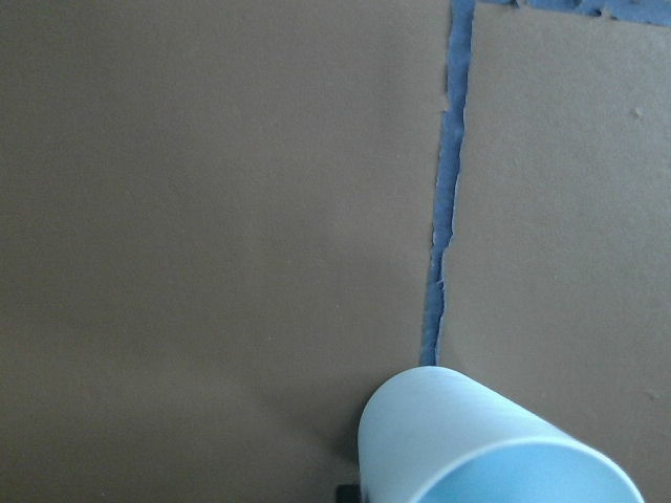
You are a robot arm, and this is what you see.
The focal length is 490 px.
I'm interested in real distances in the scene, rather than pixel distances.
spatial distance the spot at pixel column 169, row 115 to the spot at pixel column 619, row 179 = 18.5 centimeters
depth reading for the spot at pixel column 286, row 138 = 18.6 centimeters
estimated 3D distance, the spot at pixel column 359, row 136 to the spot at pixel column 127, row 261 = 10.0 centimeters
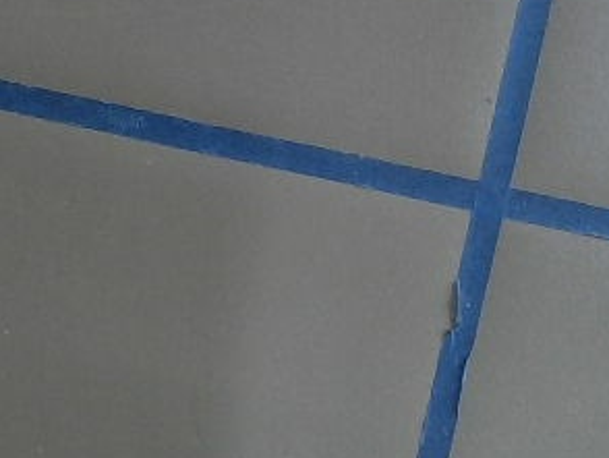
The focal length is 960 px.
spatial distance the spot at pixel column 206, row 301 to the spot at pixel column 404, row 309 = 6.6 centimeters
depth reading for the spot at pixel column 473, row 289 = 32.0 centimeters
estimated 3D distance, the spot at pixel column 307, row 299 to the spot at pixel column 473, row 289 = 5.4 centimeters
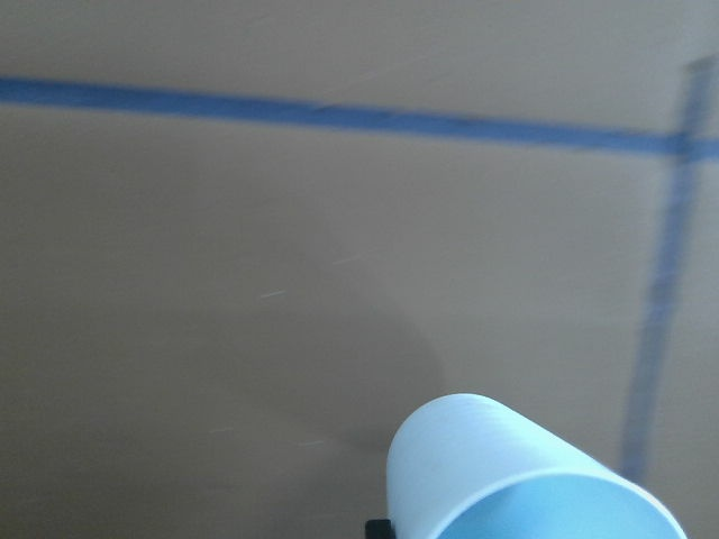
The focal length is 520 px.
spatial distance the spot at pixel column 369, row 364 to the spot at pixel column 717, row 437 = 21.5 centimeters
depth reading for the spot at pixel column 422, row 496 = 15.6 centimeters
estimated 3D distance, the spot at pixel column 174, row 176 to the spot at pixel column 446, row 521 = 17.6 centimeters
